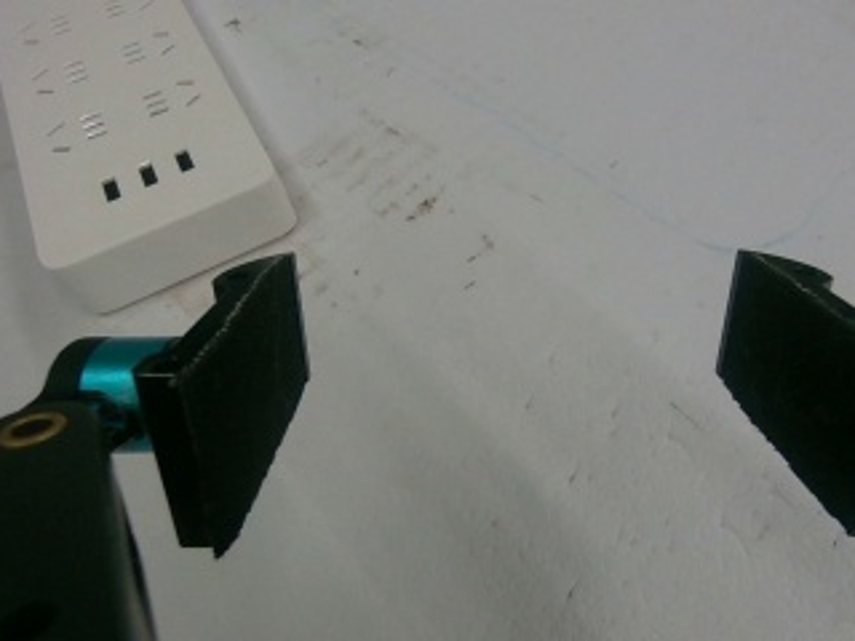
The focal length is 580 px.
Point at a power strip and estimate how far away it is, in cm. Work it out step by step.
Location: (153, 193)
Opposite edges: (23, 168), (224, 79)
Size in the image = √((224 - 23)² + (168 - 79)²) = 220 px
Physical size ≈ 8.4 cm
Distance from the camera = focal length · physical size / size in the image = 580 · 8.4 / 220 = 22.1 cm
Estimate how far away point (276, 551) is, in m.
0.172
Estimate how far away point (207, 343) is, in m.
0.079
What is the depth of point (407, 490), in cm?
18.0
